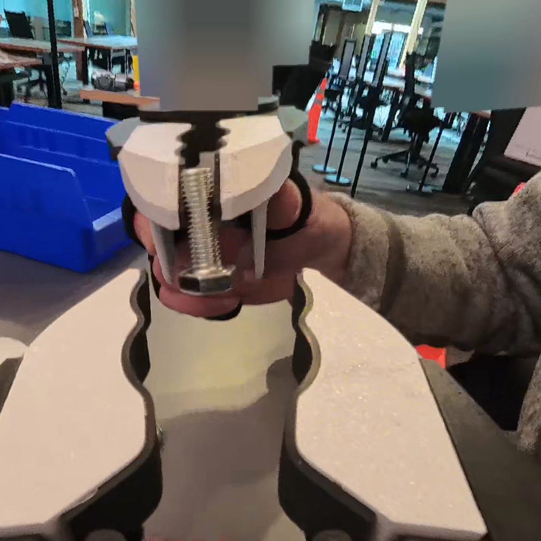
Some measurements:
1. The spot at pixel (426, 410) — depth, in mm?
Approx. 81 millimetres
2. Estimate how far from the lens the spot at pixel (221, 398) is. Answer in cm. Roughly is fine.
Approx. 29 centimetres
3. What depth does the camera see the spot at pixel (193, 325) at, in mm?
Approx. 358 millimetres
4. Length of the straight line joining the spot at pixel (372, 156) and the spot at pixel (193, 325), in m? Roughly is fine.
Approx. 5.06 metres
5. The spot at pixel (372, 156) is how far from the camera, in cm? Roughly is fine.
Approx. 513 centimetres
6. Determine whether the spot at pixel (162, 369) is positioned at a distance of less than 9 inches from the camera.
No
